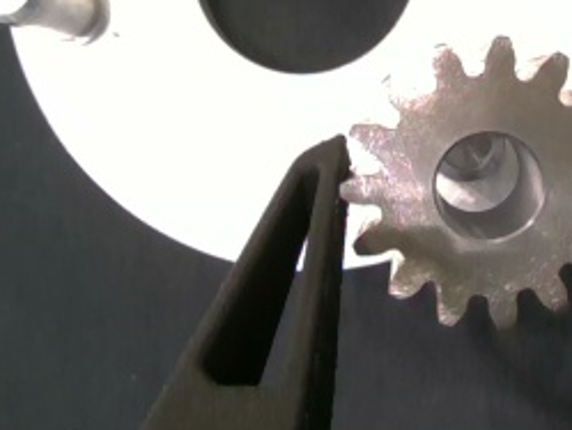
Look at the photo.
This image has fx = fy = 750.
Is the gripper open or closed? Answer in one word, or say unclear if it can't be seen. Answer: Unclear
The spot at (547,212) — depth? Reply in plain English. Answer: The estimated depth of the spot at (547,212) from the camera is 0.098 m.
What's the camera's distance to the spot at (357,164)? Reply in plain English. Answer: The scene depth at the spot at (357,164) is 0.109 m.
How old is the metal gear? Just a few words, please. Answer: Can't tell from the photo.
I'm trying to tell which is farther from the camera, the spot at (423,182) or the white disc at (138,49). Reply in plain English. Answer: Comparing the white disc at (138,49) and the spot at (423,182), the more distant object is the white disc at (138,49).
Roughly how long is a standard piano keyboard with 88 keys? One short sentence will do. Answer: It is about 1.2 metres long.
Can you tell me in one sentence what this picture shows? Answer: A dark gripper finger is next to a toothed metal gear with a round hole, above a bright white round plate on a dark surface.
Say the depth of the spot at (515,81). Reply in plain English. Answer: From the lens, the spot at (515,81) is about 0.096 m away.
